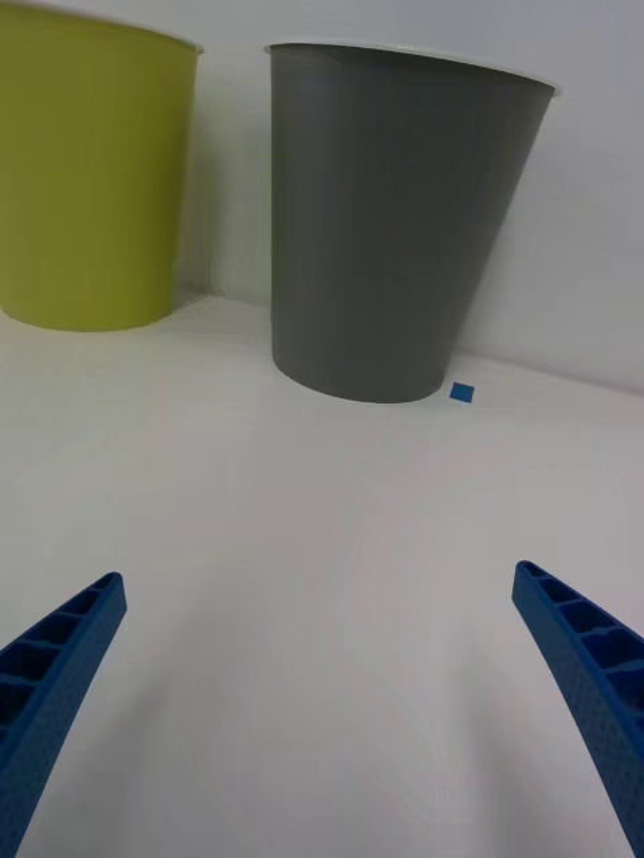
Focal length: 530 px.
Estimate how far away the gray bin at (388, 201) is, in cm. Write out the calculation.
Physical size ≈ 22.5 cm
Edges: (361, 400), (414, 56)
Size in the image = √((414 - 361)² + (400 - 56)²) = 348 px
Distance from the camera = focal length × physical size / size in the image = 530 × 22.5 / 348 = 34.3 cm
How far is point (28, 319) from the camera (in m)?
0.458
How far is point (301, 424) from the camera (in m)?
0.373
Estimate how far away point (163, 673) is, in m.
0.196
